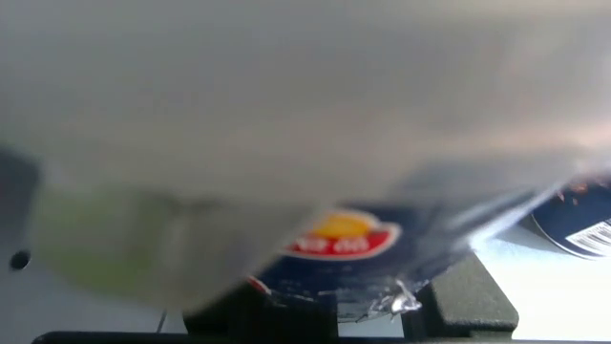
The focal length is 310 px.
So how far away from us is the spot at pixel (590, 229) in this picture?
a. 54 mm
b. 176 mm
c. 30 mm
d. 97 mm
b. 176 mm
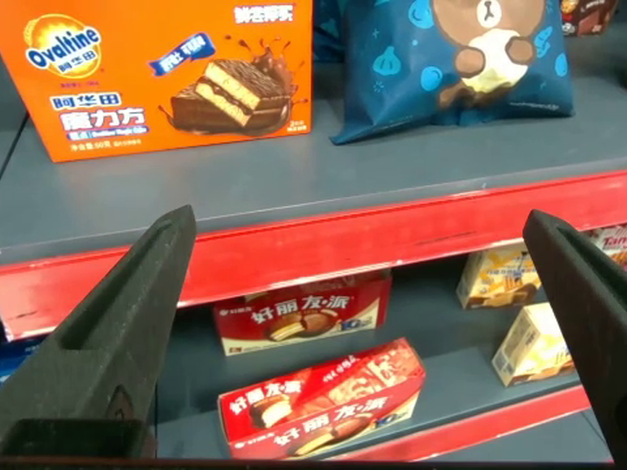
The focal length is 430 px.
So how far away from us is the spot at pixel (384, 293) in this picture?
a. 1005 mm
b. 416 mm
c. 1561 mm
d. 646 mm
d. 646 mm
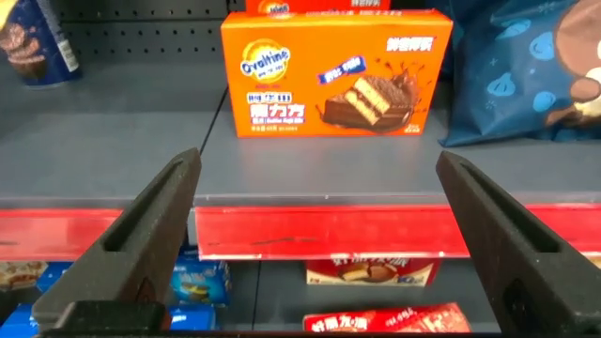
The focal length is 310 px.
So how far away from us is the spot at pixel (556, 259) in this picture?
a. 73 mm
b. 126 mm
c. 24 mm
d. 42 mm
a. 73 mm
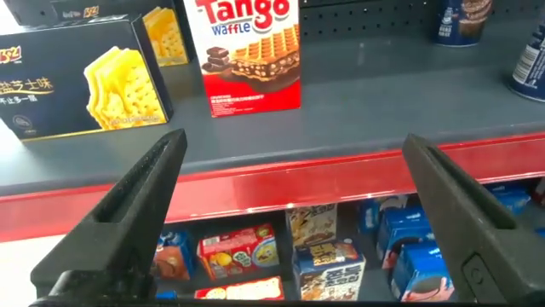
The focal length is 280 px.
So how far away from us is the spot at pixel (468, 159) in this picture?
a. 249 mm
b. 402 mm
a. 249 mm
